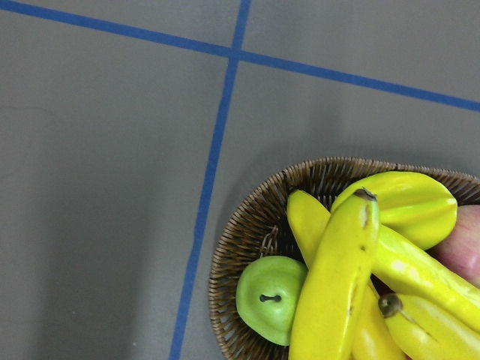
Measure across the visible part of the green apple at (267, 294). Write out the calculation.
Actual size ≈ 5.7 cm
Edges: (258, 333), (277, 256)
Apparent size = √((277 - 258)² + (333 - 256)²) = 79 px
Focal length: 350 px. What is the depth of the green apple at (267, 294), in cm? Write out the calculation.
Depth = focal length · actual size / apparent size = 350 · 5.7 / 79 = 25.3 cm
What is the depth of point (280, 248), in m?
0.299
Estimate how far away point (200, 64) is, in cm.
31.5
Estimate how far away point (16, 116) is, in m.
0.297
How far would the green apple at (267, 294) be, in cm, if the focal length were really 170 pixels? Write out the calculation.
Depth = focal length · actual size / apparent size = 170 · 5.7 / 79 = 12.3 cm
